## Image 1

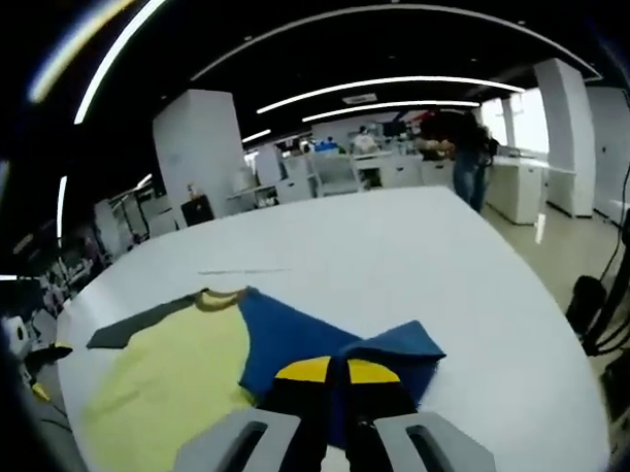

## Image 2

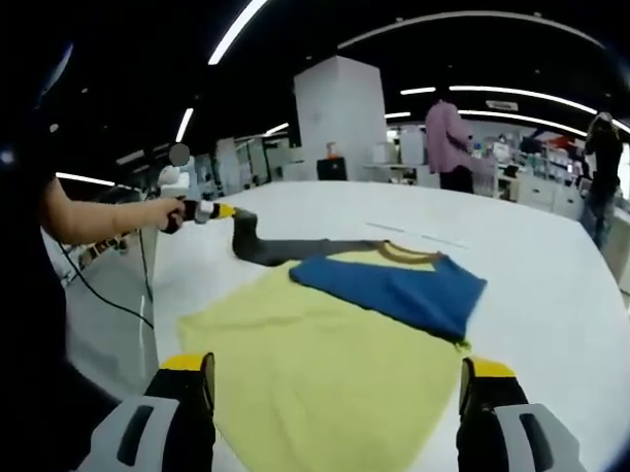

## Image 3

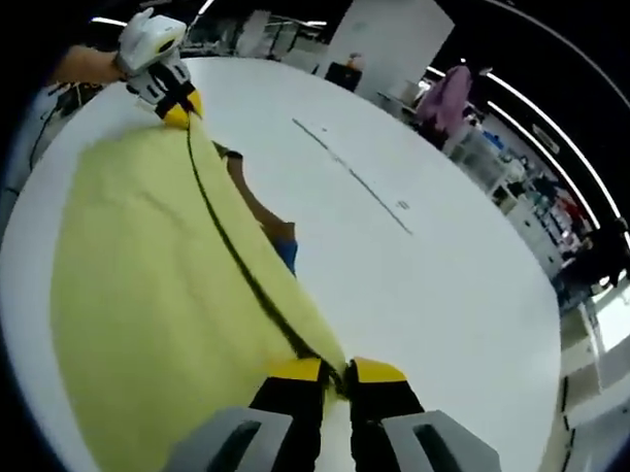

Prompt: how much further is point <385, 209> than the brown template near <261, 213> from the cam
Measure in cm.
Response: 7.3 centimetres

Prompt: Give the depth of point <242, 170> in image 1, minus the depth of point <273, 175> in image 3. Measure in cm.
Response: 238.5 centimetres

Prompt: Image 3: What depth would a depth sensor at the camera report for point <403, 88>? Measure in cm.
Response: 188.6 centimetres

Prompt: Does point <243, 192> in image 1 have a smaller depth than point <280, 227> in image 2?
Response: no

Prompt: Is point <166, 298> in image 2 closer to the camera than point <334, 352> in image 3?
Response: no

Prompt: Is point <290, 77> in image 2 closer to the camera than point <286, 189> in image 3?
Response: no

